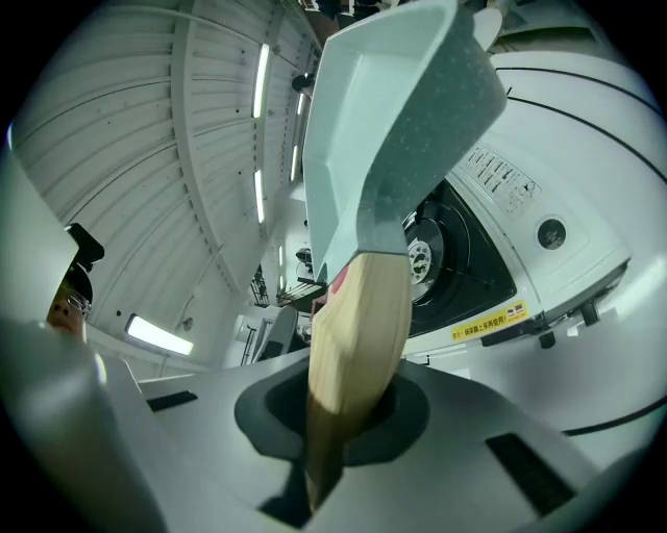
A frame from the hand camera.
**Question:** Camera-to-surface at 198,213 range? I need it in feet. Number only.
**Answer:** 6.2

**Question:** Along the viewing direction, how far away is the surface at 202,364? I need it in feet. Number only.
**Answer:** 7.7

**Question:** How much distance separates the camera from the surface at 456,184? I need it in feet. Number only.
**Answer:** 0.6

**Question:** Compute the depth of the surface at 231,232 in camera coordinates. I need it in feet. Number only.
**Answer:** 10.3

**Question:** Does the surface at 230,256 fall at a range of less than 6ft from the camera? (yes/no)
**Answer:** no

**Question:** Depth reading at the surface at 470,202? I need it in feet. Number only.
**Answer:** 0.5

